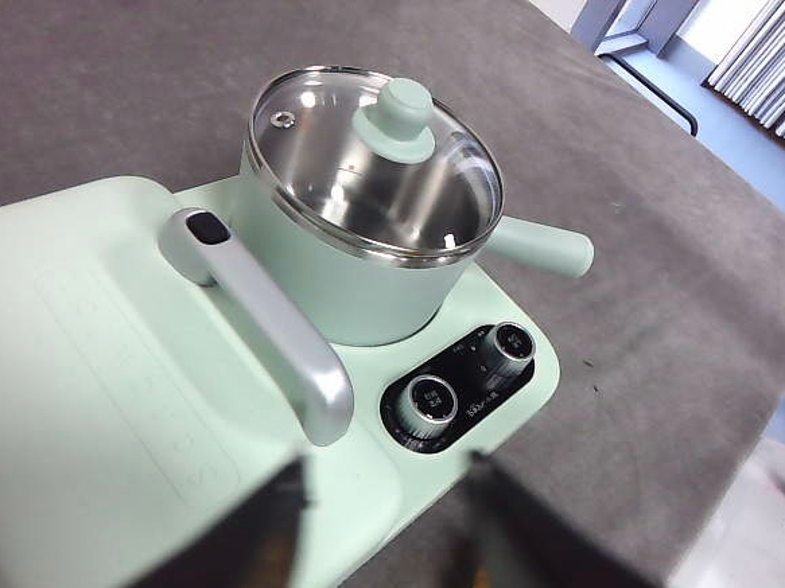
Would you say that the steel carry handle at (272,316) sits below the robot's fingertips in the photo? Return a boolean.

False.

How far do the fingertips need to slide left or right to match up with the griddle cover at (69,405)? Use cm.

Close to 14.2 cm left.

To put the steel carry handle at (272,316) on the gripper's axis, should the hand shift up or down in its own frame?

Shift down.

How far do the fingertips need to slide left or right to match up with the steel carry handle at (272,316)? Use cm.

Close to 5.6 cm left.

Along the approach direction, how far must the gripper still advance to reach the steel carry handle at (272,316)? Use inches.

About 6.6 in along the axis.

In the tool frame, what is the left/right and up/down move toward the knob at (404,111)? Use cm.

You'd move 0.8 cm right and 6.3 cm up.

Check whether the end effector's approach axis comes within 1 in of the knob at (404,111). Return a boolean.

False

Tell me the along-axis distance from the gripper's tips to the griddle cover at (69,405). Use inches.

5.4 in along the approach axis.

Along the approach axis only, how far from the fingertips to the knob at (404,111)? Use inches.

Approximately 9.4 in.

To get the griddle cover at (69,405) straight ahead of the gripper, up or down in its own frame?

Move the gripper down.

